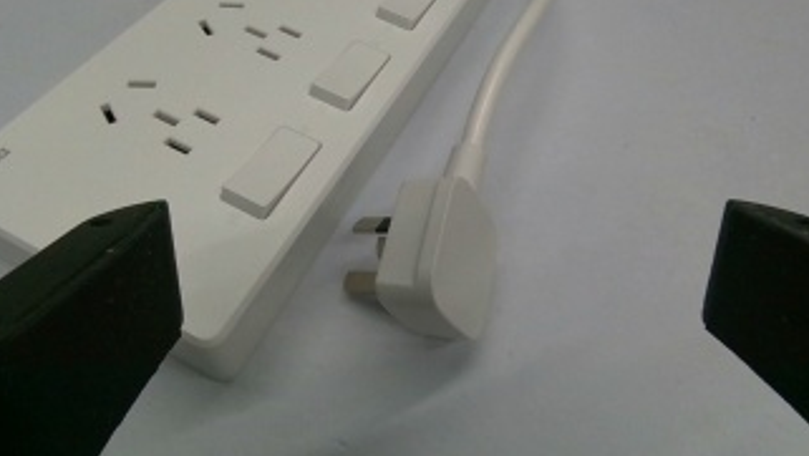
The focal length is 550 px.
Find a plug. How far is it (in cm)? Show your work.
Pixel: (429, 283)
Endpoints: (412, 328), (435, 178)
Span in pixels = √((435 − 412)² + (328 − 178)²) = 152 px
Real span ≈ 3.8 cm
Depth = focal length × real span ÷ span in pixels = 550 × 3.8 ÷ 152 = 13.8 cm
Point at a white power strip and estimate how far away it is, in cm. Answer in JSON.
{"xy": [233, 114], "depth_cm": 15.6}
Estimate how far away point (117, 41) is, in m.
0.167
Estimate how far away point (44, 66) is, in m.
0.189
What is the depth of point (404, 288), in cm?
12.8
